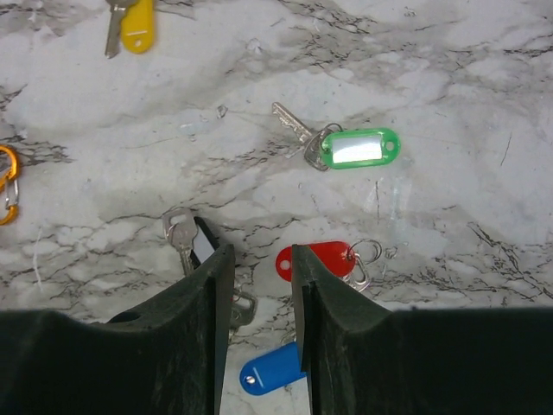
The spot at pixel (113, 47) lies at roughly 0.216 m from the camera.
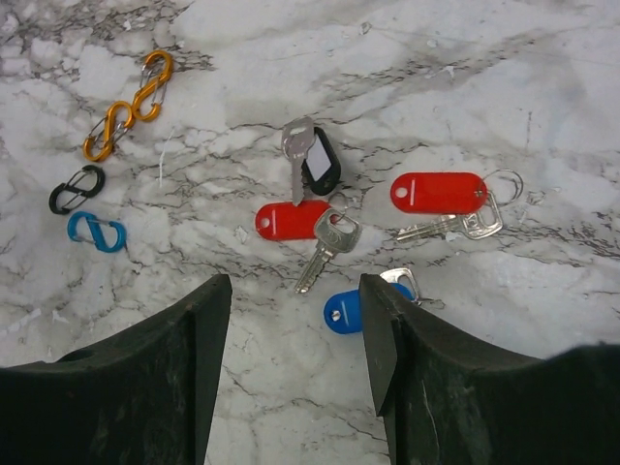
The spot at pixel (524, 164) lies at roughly 0.192 m from the camera.
